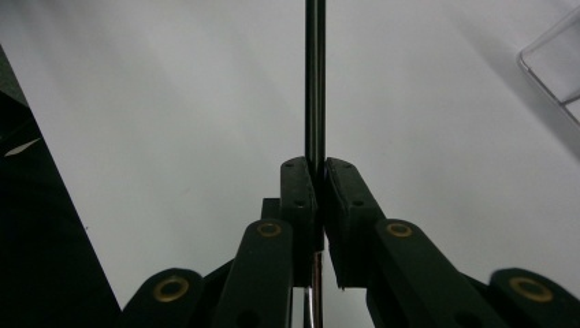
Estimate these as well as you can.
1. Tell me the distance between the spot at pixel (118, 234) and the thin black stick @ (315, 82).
181 mm
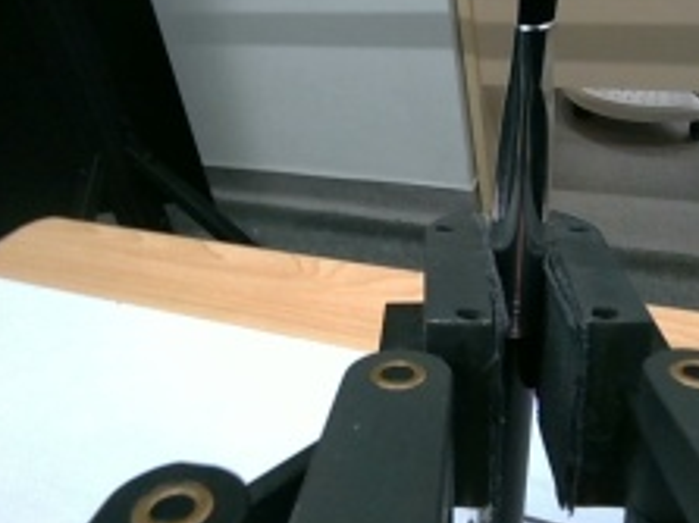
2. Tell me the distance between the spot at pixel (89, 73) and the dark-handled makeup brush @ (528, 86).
1506 mm
